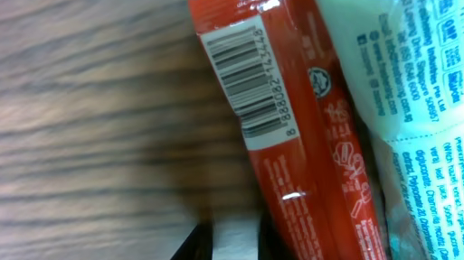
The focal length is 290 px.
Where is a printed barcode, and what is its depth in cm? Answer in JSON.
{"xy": [237, 44], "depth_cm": 6.9}
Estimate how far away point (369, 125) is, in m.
0.071
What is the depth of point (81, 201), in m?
0.096
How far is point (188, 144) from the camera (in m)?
0.089
